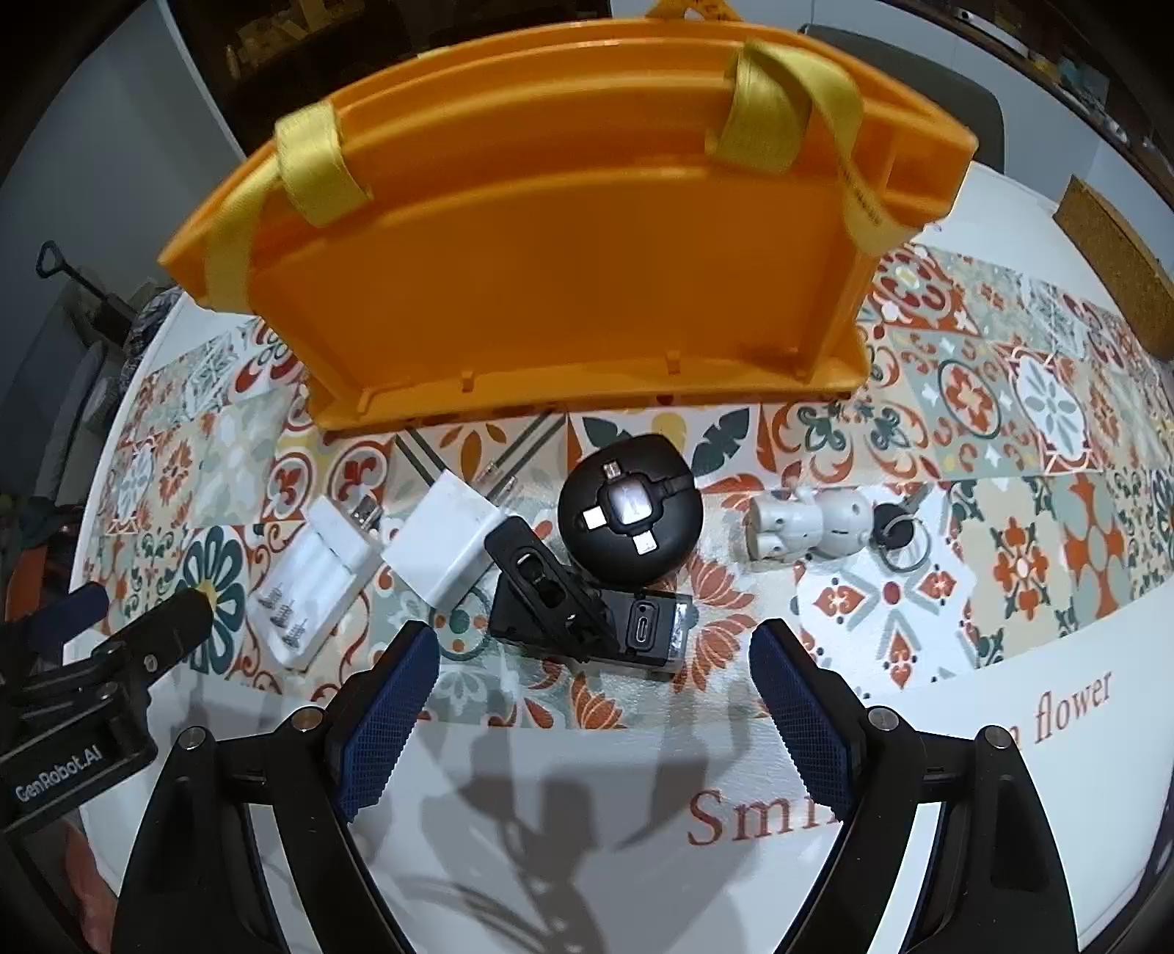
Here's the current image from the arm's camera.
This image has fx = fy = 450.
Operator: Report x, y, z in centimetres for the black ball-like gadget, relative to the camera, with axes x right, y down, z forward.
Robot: (1.3, 0.0, 16.0)
